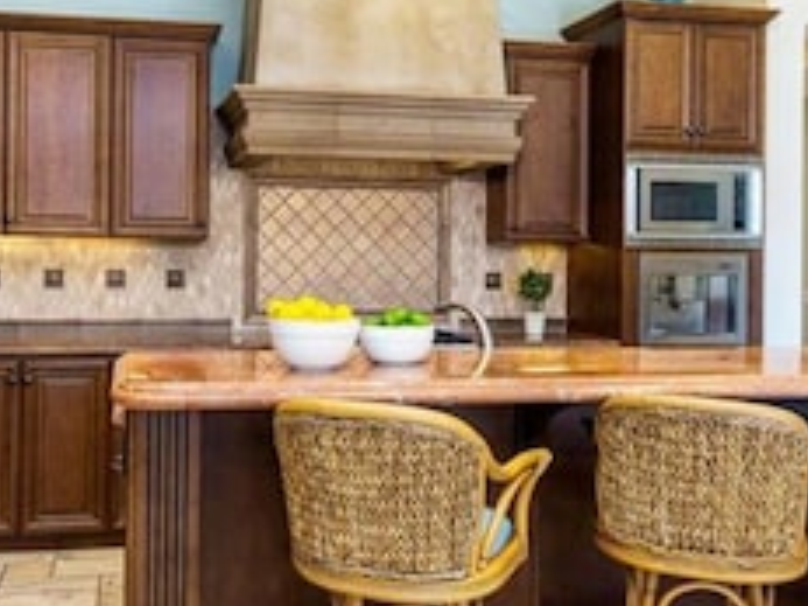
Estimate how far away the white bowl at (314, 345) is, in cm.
243.0
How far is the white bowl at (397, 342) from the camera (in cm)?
253.5
